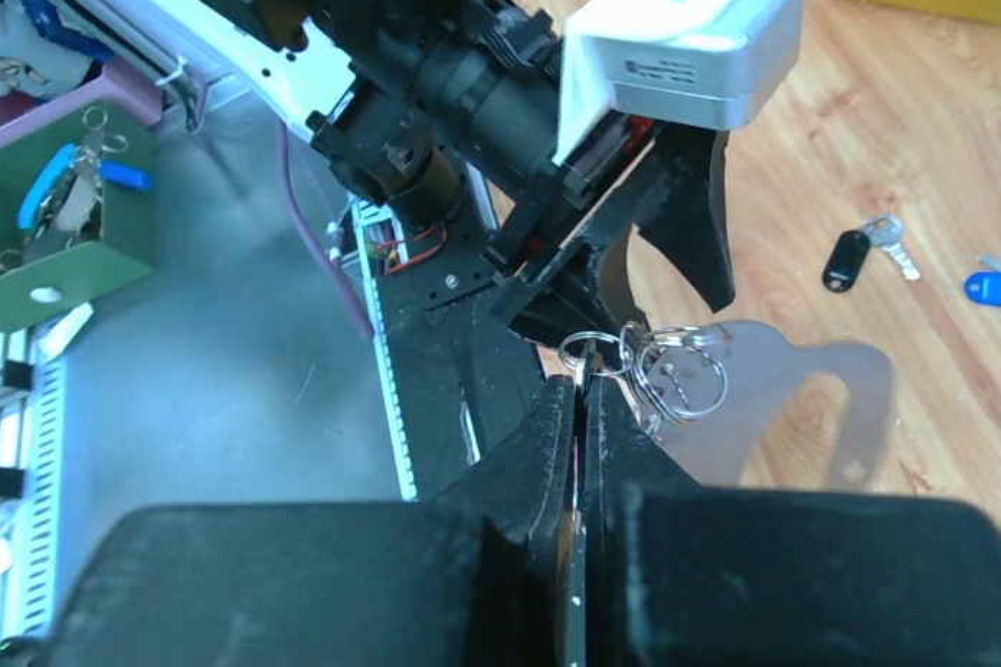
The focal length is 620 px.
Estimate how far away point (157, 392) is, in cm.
56.9
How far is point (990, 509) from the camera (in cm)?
36.0
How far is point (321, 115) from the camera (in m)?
0.398
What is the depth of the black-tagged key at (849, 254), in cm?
43.9
